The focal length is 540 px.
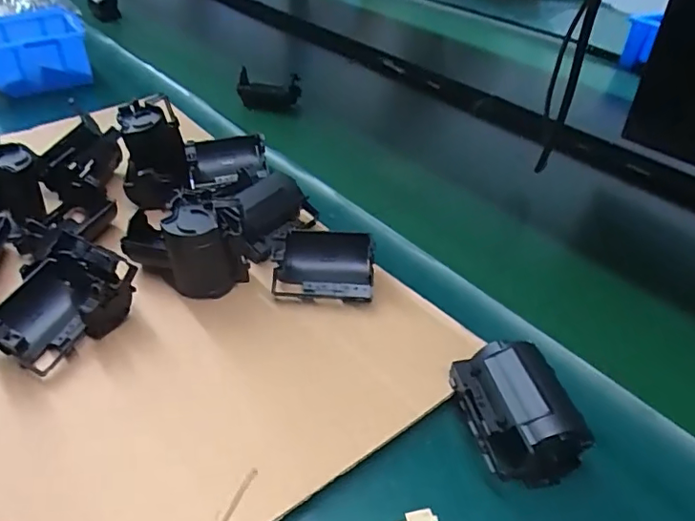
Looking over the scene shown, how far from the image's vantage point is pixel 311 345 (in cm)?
35.2

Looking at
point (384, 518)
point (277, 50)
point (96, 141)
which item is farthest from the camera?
point (277, 50)

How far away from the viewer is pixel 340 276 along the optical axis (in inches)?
15.38

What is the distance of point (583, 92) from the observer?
82.5 centimetres

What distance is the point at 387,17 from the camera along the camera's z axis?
1086 millimetres

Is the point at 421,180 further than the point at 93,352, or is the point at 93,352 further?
the point at 421,180

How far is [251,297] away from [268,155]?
0.571ft

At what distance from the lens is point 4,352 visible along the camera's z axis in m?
0.33

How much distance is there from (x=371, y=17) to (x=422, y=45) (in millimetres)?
121

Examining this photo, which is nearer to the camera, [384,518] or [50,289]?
[384,518]

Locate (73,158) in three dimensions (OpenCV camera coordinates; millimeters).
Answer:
(-234, -87, 445)

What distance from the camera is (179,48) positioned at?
1093 millimetres

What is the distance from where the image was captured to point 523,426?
0.28 meters

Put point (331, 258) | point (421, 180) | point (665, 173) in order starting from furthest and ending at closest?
point (421, 180)
point (665, 173)
point (331, 258)

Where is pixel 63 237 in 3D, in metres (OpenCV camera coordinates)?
(-0.198, -0.016, 0.363)

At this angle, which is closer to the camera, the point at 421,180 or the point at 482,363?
the point at 482,363

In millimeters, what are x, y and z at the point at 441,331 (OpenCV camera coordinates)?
(60, 46, 350)

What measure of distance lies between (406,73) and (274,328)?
21.58 inches

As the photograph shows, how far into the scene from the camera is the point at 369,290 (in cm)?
38.2

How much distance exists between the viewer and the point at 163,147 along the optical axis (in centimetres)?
46.0

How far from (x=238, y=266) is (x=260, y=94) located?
0.34 m

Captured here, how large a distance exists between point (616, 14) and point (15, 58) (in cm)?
115.6

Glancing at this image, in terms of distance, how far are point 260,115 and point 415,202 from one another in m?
0.23
